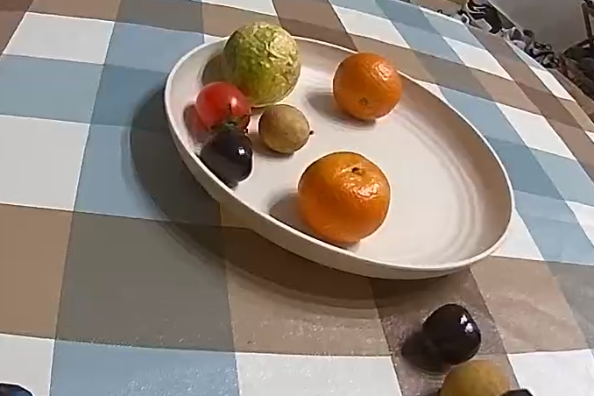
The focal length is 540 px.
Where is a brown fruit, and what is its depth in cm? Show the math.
Pixel: (284, 128)
Opposite edges: (259, 118), (307, 142)
Apparent size = sqrt((307 - 259)^2 + (142 - 118)^2) = 54 px
True size ≈ 3.1 cm
Depth = focal length * true size / apparent size = 540 * 3.1 / 54 = 31.0 cm
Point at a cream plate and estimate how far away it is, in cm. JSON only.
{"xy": [453, 202], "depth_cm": 33.7}
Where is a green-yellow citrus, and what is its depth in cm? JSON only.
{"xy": [262, 64], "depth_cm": 32.0}
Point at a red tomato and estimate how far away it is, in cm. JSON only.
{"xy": [222, 106], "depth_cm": 30.0}
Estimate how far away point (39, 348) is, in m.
0.198
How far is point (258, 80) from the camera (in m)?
0.323
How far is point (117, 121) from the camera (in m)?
0.311
